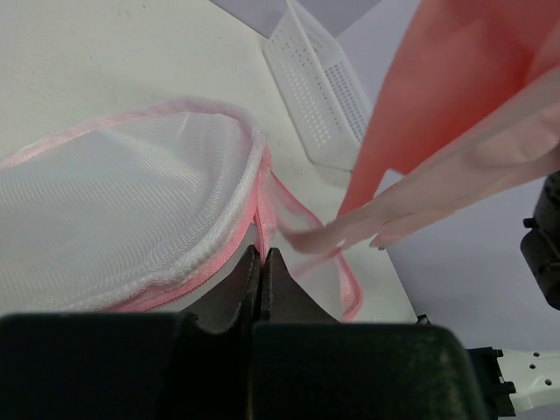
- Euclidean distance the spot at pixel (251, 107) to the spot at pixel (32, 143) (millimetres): 358
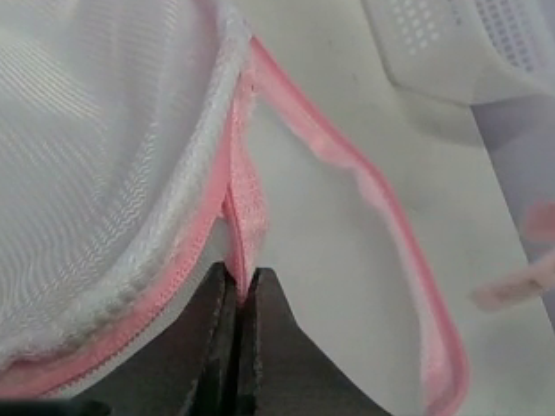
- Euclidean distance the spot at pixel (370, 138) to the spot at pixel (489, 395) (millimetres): 237
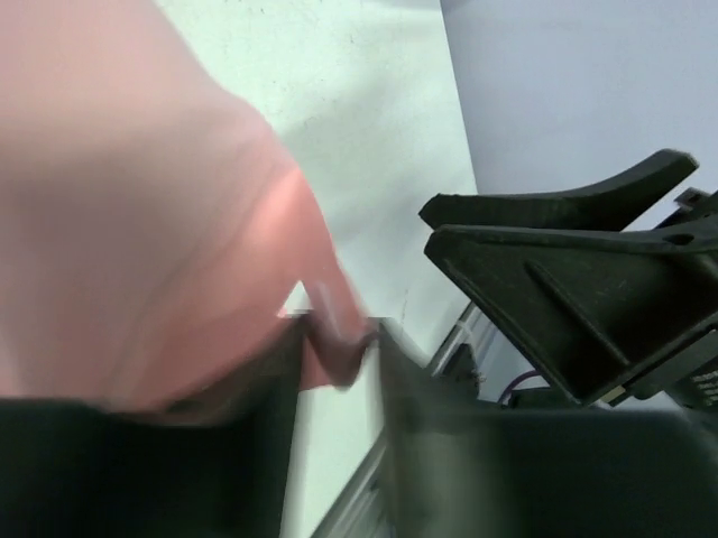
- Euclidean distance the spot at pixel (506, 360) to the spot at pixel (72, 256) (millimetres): 553
